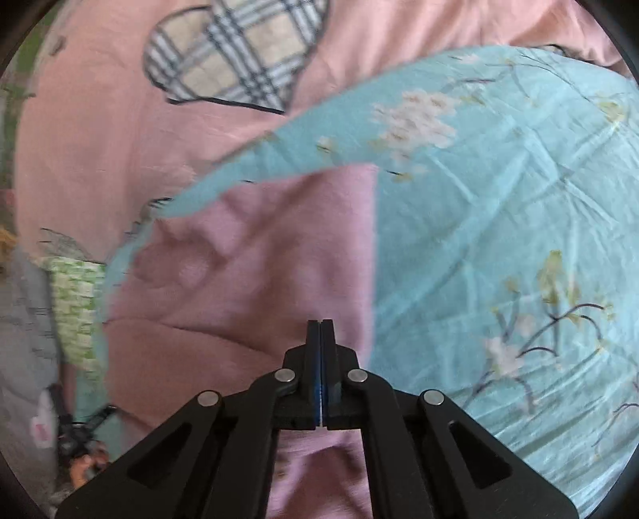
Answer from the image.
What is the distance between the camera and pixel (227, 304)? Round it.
Roughly 17 centimeters.
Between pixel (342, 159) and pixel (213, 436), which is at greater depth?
Pixel (342, 159).
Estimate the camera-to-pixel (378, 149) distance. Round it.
Roughly 16 centimeters.
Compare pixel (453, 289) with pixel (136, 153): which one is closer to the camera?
Pixel (453, 289).
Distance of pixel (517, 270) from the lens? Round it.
Roughly 10 centimeters.
